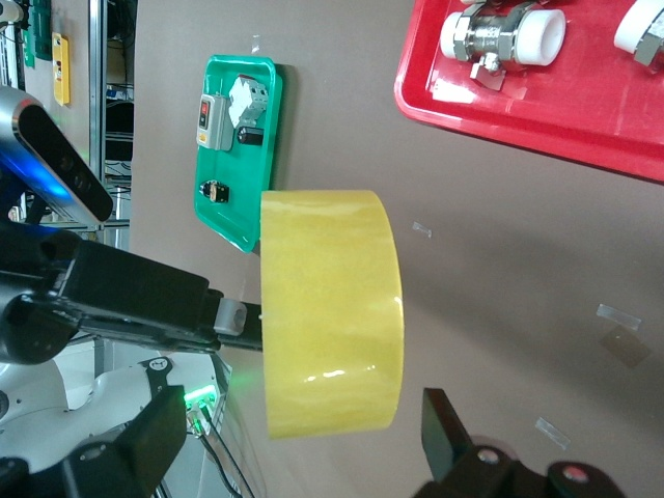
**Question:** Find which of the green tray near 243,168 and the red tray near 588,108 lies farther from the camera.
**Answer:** the green tray

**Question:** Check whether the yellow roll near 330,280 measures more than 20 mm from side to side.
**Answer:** yes

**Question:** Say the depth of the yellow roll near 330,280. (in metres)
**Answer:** about 0.132 m

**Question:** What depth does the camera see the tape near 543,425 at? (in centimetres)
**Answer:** about 38.5 cm

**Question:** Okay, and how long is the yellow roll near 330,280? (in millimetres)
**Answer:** about 88 mm

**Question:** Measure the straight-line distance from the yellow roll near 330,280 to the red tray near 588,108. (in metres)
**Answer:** about 0.322 m

